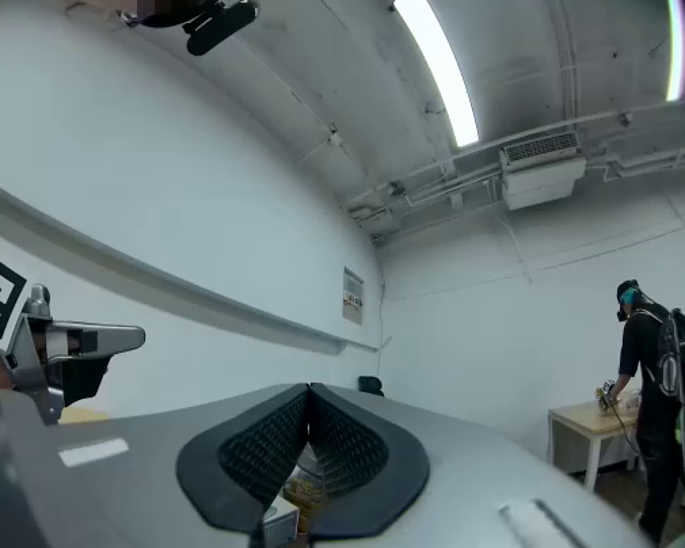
Ranking pixel (408, 246) and pixel (239, 145) by depth, the farther comes out as pixel (408, 246).
Between pixel (453, 213) and pixel (151, 341), the more distant from the lens is pixel (453, 213).
Measured point to point, pixel (151, 341) and pixel (239, 145) are 4.7 feet apart.
In the comparison between pixel (464, 398) and pixel (232, 233), the closer to the camera is pixel (232, 233).
